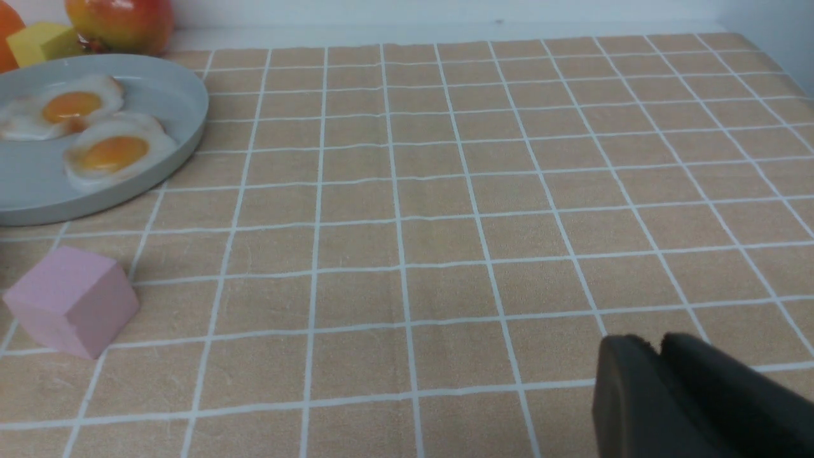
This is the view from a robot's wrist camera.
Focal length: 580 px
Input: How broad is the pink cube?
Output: 5.3 cm
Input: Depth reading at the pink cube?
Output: 25.2 cm
